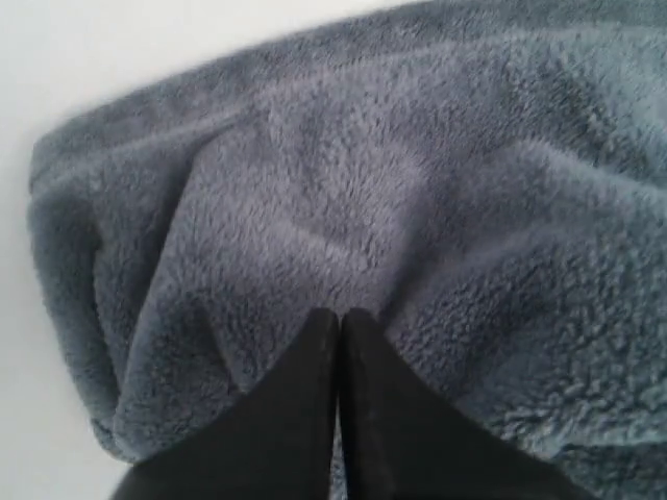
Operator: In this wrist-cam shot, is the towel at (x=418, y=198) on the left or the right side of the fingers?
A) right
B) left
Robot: A
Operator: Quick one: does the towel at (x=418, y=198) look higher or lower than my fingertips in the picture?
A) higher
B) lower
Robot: A
